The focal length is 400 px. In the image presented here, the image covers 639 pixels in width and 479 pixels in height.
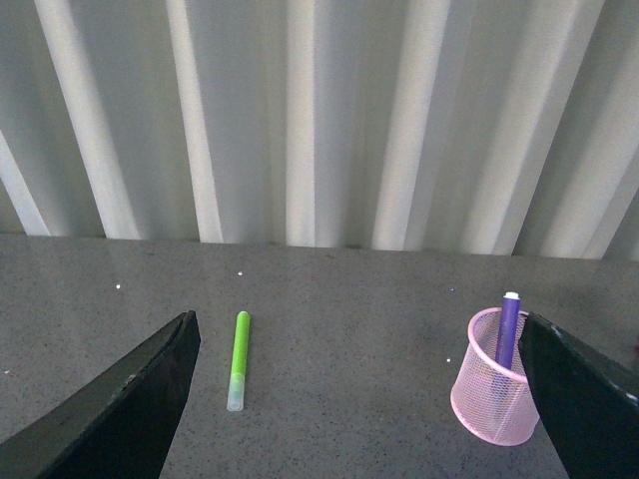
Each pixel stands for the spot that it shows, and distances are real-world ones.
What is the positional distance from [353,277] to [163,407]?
525mm

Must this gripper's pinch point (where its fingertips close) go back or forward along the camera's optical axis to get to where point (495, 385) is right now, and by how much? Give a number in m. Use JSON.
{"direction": "forward", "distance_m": 0.242}

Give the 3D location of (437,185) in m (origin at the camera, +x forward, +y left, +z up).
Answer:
(0.629, -0.187, 0.095)

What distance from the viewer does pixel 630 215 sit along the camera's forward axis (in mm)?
650

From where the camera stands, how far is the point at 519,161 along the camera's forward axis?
57.5cm

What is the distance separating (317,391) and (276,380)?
46 millimetres

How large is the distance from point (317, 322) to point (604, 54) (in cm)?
52.4

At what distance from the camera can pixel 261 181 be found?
646mm

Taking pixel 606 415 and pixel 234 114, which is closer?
pixel 606 415

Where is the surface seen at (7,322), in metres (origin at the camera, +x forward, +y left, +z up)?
(0.490, 0.387, -0.096)

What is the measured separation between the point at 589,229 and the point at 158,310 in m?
0.667

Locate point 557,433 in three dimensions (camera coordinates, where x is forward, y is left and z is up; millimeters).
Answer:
(86, -52, -41)

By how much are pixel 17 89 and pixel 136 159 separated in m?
0.174

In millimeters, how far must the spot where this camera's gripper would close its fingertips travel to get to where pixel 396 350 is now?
397

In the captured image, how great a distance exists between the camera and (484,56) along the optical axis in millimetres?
533

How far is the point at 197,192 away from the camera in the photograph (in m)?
0.612

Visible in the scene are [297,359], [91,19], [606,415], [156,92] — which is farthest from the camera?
[156,92]

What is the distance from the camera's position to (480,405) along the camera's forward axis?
370mm

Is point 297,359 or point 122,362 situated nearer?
point 122,362

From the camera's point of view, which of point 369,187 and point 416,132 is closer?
point 416,132

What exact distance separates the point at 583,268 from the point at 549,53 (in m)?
0.353

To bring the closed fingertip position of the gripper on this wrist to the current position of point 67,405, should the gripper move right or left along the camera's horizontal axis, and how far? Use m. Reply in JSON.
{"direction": "left", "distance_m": 0.051}

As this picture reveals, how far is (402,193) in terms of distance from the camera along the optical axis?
0.609m

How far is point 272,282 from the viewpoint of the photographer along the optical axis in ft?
1.903

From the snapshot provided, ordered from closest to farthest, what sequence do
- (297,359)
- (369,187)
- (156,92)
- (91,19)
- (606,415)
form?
(606,415)
(297,359)
(91,19)
(156,92)
(369,187)

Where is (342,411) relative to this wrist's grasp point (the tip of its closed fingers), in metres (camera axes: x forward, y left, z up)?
(0.298, -0.015, -0.146)

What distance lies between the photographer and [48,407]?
388 mm
